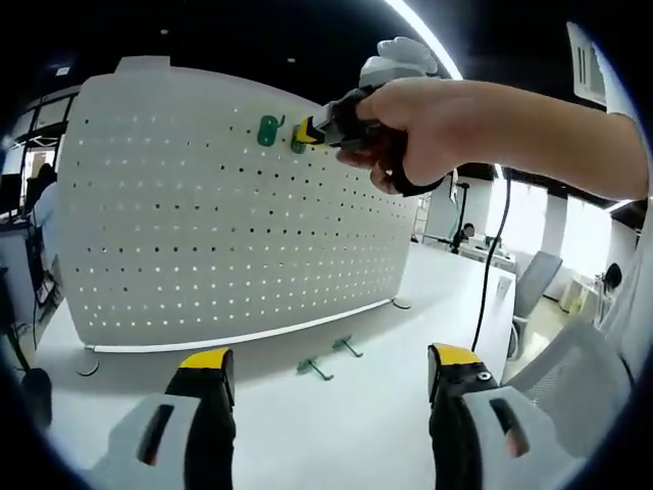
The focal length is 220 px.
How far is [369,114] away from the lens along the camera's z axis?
0.168 m

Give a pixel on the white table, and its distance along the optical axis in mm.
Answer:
[337, 429], 181 mm

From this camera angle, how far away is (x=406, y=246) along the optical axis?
0.547 m

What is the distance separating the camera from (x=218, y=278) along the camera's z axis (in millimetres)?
263

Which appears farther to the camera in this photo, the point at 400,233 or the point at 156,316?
the point at 400,233

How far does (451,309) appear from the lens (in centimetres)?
55.1

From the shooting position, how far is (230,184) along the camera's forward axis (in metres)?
0.240

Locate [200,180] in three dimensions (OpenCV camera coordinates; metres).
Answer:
(-0.153, -0.082, 0.214)

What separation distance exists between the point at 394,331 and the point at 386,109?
41.0 cm

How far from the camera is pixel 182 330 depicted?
240 millimetres

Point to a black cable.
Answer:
[487,270]

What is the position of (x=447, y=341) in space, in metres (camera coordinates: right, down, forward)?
(0.257, 0.199, 0.386)

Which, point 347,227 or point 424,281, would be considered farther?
point 424,281

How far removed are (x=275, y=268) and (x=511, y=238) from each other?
5.586 m

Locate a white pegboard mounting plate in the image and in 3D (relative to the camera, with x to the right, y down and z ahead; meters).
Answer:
(204, 214), at (-0.152, -0.042, 0.230)

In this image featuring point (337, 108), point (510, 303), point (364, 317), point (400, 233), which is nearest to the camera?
point (337, 108)

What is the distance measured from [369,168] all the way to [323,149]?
0.437ft

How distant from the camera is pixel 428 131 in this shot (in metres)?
0.109

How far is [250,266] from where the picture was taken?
0.290m

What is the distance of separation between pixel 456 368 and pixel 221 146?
0.297m
